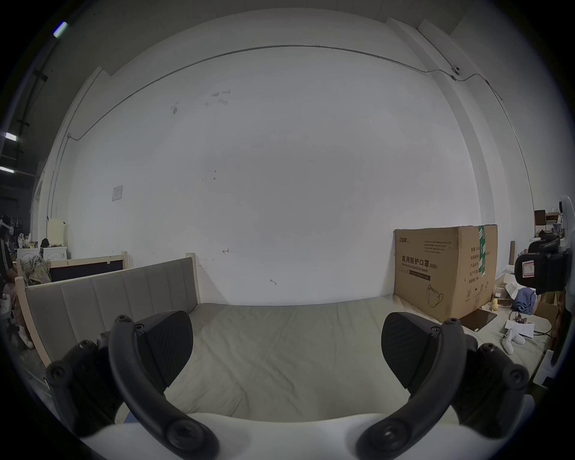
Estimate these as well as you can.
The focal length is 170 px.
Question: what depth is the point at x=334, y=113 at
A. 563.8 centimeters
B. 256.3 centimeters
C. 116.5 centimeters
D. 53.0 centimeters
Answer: C

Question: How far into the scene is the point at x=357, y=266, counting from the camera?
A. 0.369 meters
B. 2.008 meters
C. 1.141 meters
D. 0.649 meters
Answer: C

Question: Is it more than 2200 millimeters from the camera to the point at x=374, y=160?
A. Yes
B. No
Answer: B

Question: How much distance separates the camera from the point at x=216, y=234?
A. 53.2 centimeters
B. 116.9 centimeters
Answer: B

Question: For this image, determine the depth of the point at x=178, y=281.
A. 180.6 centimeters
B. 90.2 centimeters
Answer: B

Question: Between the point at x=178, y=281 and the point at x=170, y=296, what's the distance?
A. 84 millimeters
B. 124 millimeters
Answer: B

